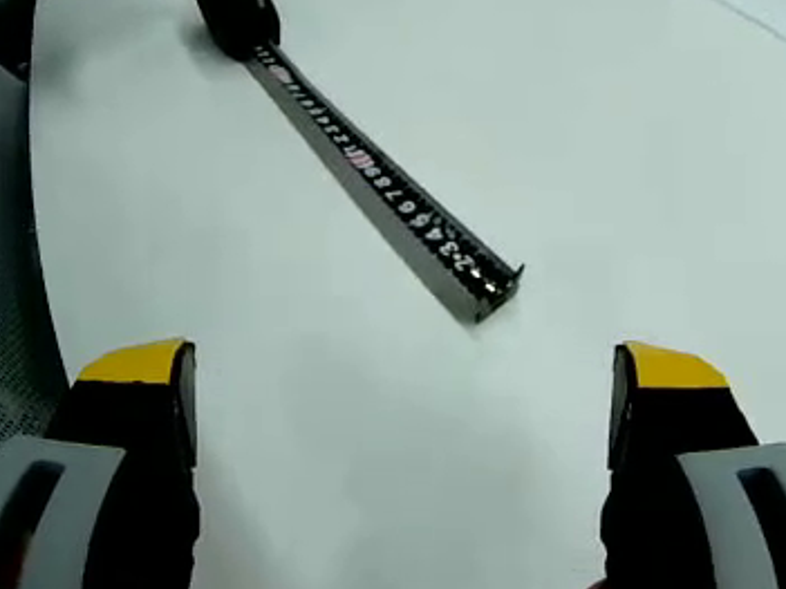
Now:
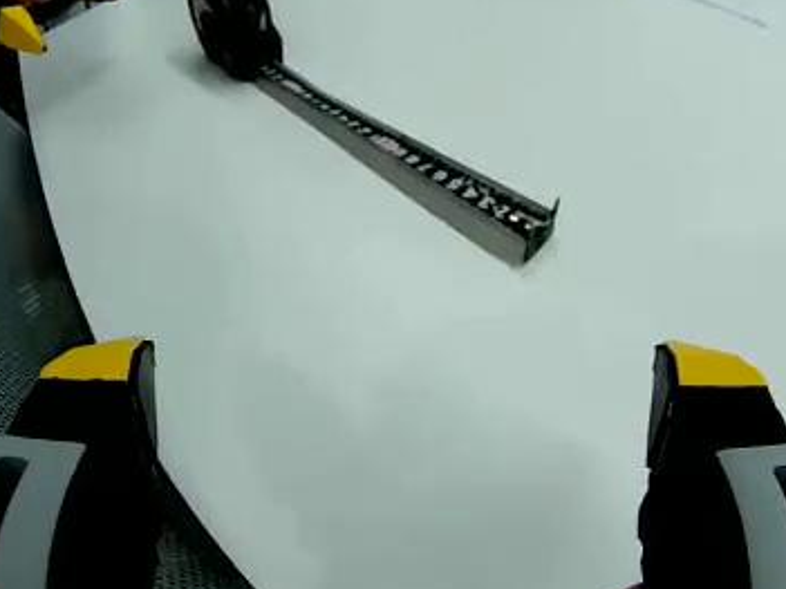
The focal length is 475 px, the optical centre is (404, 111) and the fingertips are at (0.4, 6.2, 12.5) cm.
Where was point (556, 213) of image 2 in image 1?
[519, 278]
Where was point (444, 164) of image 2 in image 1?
[415, 194]
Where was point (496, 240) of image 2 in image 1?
[451, 294]
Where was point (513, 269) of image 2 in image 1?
[466, 328]
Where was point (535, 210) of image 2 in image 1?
[498, 268]
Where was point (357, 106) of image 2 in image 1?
[339, 106]
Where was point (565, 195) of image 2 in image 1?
[540, 250]
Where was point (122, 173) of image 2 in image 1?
[100, 153]
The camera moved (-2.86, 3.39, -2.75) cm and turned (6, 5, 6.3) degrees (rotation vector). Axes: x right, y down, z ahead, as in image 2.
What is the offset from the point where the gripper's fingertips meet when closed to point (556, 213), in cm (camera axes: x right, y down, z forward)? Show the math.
Match in image 1: (519, 278)
Lens distortion: small
Without the rotation = (519, 278) rotated by (-6, -5, -6.3) degrees = (500, 320)
Parallax in y = 320 − 213 = 107 px
Pixels from centre = 320 − 111 = 209 px
Depth = (focal length × move down − pixels from centre × move ahead) / parallax = (475 × 3.39 − 209 × (-2.75)) / 107 = (1610.25 − (-574.75)) / 107 = 2185 / 107 = 20.4 cm
Right of the camera ≈ 6.9 cm
Down from the camera ≈ 4.6 cm
From the fingertips = (right, down, depth) − fingertips = (6.9, 4.6, 20.4) − (0.4, 6.2, 12.5) = (6.5, -1.6, 7.9) cm
Between the fingers? no
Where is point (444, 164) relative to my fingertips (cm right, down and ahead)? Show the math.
Match in image 1: (415, 194)
Lens distortion: small
Without the rotation = (415, 194) rotated by (-6, -5, -6.3) degrees = (385, 247)
Parallax in y = 247 − 164 = 83 px
Pixels from centre = 247 − 111 = 136 px
Depth = (focal length × move down − pixels from centre × move ahead) / parallax = (475 × 3.39 − 136 × (-2.75)) / 83 = (1610.25 − (-374)) / 83 = 1984.25 / 83 = 23.9 cm
Right of the camera = (x − centre x) × depth / focal length = (444 − 404) × 23.9 / 475 = 2.0 cm
Down from the camera = (y − centre y) × depth / focal length = (164 − 111) × 23.9 / 475 = 2.7 cm
From the fingertips = (right, down, depth) − fingertips = (2.0, 2.7, 23.9) − (0.4, 6.2, 12.5) = (1.6, -3.5, 11.4) cm
Between the fingers? no
